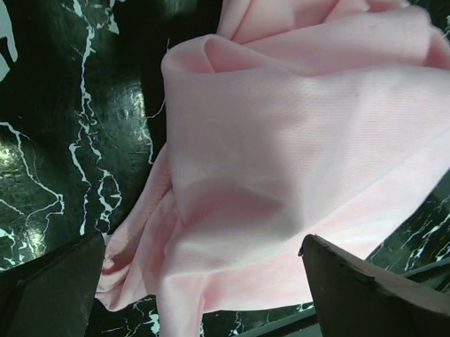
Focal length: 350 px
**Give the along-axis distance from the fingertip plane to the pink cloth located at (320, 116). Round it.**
2 cm

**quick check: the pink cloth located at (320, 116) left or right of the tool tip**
right

